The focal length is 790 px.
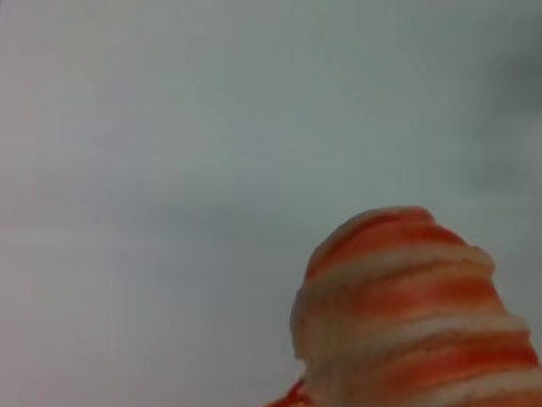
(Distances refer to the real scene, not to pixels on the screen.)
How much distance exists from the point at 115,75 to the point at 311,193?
153mm

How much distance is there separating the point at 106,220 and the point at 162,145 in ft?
0.173

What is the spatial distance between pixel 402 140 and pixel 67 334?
19.1cm

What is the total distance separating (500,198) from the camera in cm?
37.9

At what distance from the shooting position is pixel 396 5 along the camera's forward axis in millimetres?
468

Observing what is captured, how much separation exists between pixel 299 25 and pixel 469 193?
156mm

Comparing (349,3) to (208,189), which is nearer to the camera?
(208,189)

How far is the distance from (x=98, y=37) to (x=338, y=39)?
15.2cm

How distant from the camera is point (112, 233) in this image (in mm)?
411

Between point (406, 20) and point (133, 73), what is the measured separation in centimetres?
16.4

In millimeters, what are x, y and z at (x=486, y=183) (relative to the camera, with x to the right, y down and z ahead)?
(105, -10, 385)

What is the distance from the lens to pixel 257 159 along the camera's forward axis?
0.421 m

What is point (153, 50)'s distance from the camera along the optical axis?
483mm

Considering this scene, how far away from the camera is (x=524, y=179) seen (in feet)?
1.254

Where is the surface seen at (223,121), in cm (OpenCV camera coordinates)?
(-2.6, -4.6, 44.1)

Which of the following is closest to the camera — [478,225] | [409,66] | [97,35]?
[478,225]

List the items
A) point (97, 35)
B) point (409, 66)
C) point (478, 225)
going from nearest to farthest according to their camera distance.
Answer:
point (478, 225)
point (409, 66)
point (97, 35)

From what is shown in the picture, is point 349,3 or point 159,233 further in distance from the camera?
point 349,3

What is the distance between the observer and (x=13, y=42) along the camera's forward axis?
510 millimetres

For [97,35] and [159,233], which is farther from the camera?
[97,35]

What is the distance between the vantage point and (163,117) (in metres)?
0.450

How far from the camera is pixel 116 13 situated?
0.509 meters

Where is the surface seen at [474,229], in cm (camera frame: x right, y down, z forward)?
(9.6, 1.2, 37.2)
